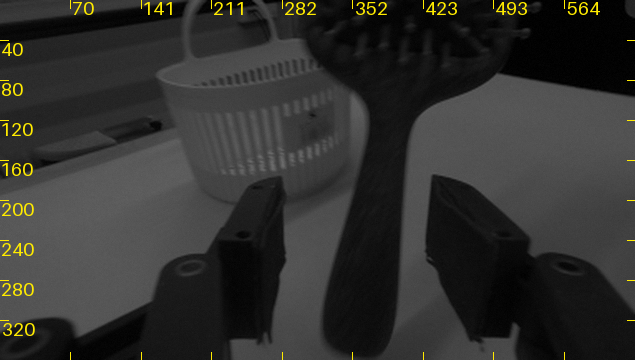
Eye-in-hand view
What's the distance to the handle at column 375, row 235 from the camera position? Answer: 13.1 cm
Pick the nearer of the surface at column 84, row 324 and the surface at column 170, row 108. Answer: the surface at column 84, row 324
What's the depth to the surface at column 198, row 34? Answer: 138.0 cm
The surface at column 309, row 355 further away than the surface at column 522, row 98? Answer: no
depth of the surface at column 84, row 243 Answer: 27.2 cm
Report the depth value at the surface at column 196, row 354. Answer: 4.8 cm
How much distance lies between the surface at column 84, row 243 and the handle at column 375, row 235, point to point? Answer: 24.4 cm
